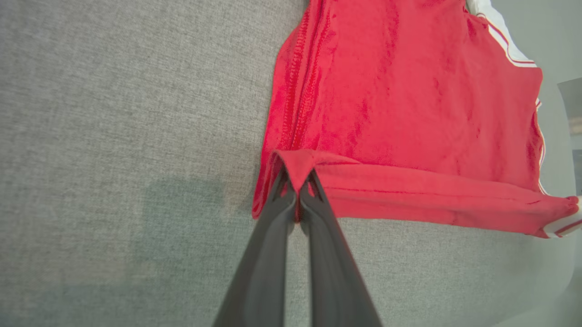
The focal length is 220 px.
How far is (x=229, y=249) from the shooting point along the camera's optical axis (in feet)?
0.42

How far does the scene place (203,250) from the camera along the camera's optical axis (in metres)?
0.12

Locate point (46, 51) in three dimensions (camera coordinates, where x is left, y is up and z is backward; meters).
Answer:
(0.117, 0.050, -0.099)

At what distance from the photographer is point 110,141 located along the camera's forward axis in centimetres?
10.7

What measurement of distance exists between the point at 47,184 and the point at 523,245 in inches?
18.81

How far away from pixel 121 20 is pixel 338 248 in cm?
15.1

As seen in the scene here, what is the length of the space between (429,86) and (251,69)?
173mm

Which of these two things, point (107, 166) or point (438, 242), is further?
point (438, 242)

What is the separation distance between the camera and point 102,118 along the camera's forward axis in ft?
0.35

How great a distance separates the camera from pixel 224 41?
133 mm

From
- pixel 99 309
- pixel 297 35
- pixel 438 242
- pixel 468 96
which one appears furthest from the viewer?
pixel 468 96

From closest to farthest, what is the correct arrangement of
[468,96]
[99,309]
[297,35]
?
[99,309], [297,35], [468,96]

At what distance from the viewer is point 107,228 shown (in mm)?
106

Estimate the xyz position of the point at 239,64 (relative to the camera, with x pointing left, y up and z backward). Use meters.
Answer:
(0.031, 0.056, -0.135)

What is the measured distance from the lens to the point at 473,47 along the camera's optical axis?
0.831ft

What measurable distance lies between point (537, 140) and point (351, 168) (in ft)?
1.22

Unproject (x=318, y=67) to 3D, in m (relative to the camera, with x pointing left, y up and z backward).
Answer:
(-0.020, 0.062, -0.156)

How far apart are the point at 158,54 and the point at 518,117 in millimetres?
414

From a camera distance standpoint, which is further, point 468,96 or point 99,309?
point 468,96

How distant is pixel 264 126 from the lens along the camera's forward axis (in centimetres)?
13.9

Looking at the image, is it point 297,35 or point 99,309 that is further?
point 297,35

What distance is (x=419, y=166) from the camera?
0.639 ft

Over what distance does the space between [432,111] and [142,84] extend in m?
0.23
